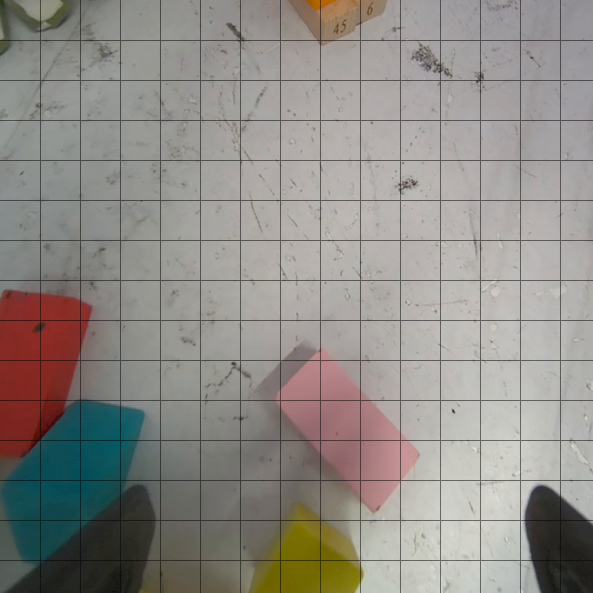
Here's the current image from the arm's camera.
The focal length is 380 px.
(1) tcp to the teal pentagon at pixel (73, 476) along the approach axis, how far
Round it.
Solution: 3 centimeters.
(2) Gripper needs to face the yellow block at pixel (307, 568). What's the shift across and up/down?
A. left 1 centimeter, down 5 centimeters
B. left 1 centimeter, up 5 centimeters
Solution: A. left 1 centimeter, down 5 centimeters
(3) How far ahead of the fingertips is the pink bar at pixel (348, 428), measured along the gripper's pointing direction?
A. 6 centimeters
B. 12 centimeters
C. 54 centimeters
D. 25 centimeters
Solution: A. 6 centimeters
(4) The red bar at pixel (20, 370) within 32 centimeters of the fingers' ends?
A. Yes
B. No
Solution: A. Yes
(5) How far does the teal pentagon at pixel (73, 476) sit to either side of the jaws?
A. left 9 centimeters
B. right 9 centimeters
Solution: A. left 9 centimeters
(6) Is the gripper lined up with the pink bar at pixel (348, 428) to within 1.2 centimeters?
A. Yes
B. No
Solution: B. No
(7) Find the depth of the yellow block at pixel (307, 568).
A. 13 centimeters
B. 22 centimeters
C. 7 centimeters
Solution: A. 13 centimeters
